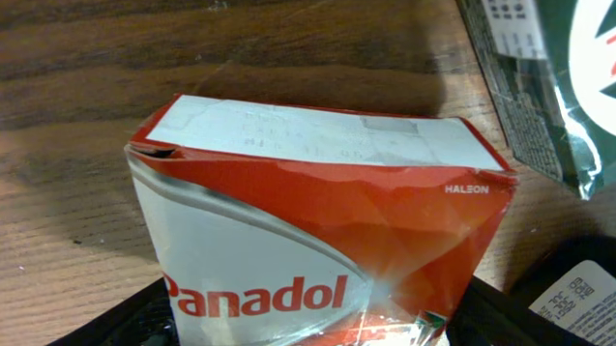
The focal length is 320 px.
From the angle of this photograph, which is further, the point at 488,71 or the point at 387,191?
the point at 488,71

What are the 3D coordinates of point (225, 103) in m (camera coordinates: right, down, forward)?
(-0.017, -0.014, 0.065)

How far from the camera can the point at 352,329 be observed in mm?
66

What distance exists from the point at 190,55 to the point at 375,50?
1.73 inches

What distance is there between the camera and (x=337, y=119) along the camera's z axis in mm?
68

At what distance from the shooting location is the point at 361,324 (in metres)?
0.066

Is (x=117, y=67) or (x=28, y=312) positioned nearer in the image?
(x=117, y=67)

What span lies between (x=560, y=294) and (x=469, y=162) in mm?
87

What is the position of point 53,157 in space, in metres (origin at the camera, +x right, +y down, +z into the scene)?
(-0.066, -0.004, 0.081)

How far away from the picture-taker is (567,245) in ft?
0.386

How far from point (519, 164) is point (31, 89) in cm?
13.4

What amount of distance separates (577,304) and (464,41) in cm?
9.6

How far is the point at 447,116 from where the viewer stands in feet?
0.284

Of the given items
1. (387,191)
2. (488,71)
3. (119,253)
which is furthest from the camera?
(119,253)

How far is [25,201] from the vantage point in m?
0.086

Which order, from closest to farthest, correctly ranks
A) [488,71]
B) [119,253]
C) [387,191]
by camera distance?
[387,191], [488,71], [119,253]

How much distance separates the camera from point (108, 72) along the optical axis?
2.86 inches

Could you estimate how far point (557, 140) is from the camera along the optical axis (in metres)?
0.067

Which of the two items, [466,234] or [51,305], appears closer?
[466,234]

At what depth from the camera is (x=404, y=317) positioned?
0.221 feet

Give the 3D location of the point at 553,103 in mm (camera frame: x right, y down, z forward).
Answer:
(49, -14, 61)

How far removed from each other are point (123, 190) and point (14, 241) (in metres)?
0.038

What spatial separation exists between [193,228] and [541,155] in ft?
0.268
